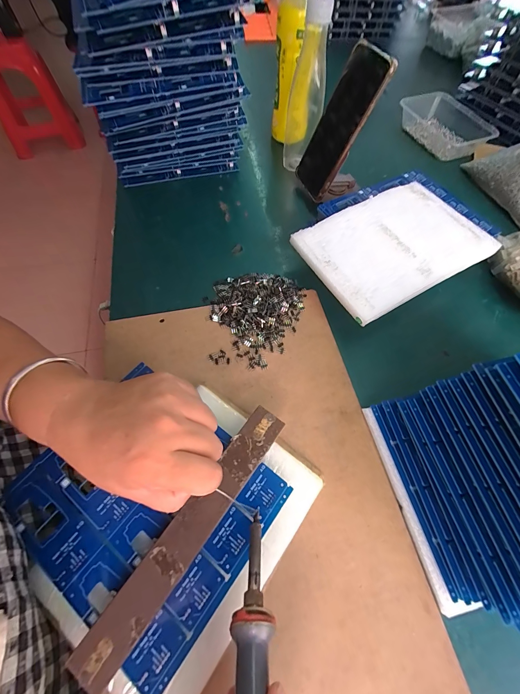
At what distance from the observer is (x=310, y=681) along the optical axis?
0.693 ft

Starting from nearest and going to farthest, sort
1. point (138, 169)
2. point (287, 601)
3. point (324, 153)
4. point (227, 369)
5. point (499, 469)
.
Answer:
1. point (499, 469)
2. point (287, 601)
3. point (227, 369)
4. point (138, 169)
5. point (324, 153)

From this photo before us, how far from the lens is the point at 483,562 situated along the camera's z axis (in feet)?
0.707

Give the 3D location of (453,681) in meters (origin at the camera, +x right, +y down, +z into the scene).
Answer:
(0.144, 0.249, 0.214)

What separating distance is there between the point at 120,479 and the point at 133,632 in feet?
0.363

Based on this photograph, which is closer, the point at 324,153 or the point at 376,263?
the point at 376,263

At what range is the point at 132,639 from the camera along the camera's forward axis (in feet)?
0.625

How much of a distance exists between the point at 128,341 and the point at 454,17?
1105 millimetres

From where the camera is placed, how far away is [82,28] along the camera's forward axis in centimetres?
34.1

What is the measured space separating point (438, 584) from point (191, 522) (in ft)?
0.682

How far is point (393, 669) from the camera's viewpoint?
0.712ft

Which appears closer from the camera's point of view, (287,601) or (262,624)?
(262,624)

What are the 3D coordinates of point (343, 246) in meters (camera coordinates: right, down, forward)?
(0.103, -0.124, 0.354)

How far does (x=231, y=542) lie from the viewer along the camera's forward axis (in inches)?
9.06

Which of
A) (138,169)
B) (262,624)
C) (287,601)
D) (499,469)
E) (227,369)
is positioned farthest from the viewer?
(138,169)

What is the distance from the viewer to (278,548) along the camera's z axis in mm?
237

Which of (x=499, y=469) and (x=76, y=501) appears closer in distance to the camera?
(x=499, y=469)

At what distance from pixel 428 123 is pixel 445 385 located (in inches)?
23.99

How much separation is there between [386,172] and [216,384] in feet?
1.642

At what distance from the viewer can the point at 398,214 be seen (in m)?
0.373

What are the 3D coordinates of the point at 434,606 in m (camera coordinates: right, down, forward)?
(0.142, 0.211, 0.233)

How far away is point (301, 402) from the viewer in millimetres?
309

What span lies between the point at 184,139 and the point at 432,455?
0.526 meters
